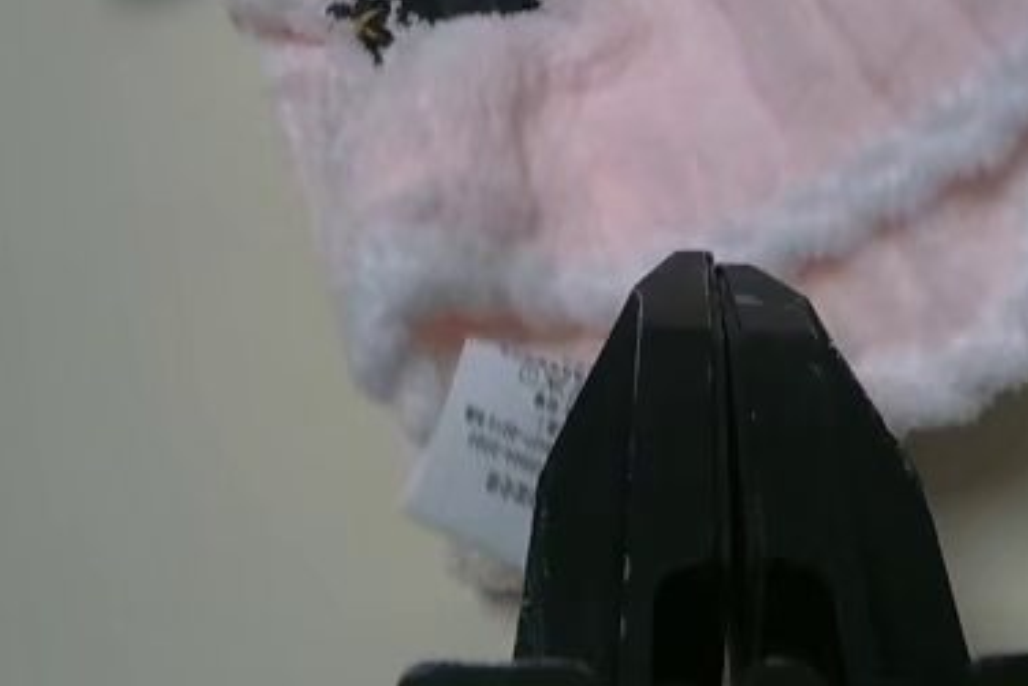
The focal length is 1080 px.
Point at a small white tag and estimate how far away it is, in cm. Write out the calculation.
Position in the image: (482, 455)
Edge pixels: (460, 539), (524, 350)
Span in pixels = √((524 − 460)² + (539 − 350)²) = 200 px
Real span ≈ 2.3 cm
Distance = focal length × real span ÷ span in pixels = 1080 × 2.3 ÷ 200 = 12.4 cm
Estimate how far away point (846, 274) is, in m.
0.13
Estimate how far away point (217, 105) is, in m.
0.20
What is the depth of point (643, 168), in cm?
14.3
